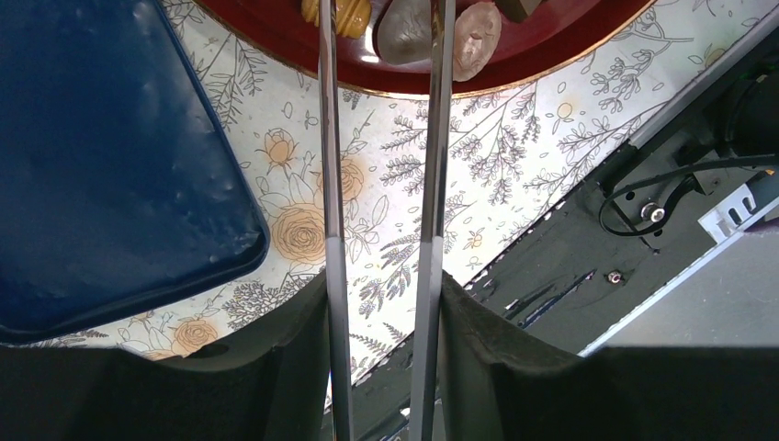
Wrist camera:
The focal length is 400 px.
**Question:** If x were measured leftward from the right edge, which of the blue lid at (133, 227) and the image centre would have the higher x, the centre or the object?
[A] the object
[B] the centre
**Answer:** [A] the object

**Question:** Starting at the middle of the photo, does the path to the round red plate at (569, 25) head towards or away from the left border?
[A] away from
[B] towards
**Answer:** [A] away from

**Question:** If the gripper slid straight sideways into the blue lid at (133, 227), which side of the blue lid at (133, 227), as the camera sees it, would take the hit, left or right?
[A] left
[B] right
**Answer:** [B] right

